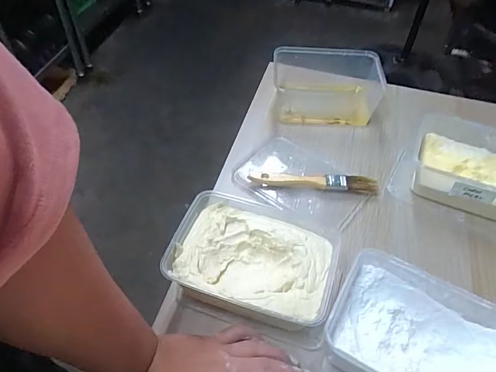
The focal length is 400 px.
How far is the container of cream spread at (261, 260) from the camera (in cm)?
44.4
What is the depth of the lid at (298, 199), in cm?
56.7
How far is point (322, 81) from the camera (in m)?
0.627
